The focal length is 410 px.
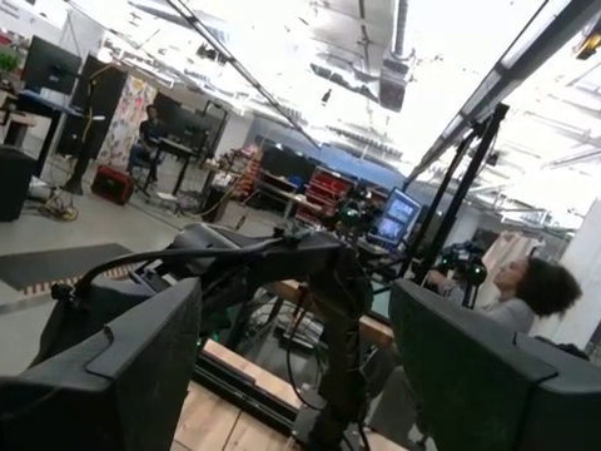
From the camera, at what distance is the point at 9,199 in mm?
3017

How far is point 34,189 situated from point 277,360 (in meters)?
2.848

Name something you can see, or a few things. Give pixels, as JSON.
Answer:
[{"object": "person", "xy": [541, 291]}]

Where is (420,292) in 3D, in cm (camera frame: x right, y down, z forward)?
(2.8, 1.6, 9.8)

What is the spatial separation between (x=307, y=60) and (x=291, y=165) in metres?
1.375

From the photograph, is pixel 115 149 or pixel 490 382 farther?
pixel 115 149

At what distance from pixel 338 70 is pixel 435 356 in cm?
551.8

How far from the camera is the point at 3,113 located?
9.781 ft

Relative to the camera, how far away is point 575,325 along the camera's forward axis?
3.832 meters

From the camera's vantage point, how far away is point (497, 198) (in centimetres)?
513.0

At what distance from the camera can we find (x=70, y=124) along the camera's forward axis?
4001 millimetres

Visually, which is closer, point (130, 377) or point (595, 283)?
point (130, 377)

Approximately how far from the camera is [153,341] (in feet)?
0.224

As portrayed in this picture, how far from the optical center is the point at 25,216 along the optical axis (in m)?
3.366

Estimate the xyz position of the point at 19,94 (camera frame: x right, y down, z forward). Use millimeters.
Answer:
(-2451, -1144, 3315)

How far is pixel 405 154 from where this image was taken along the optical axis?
5334mm

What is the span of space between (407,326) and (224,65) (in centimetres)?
583.7

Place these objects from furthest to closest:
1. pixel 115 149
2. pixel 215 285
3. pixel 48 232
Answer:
1. pixel 115 149
2. pixel 48 232
3. pixel 215 285
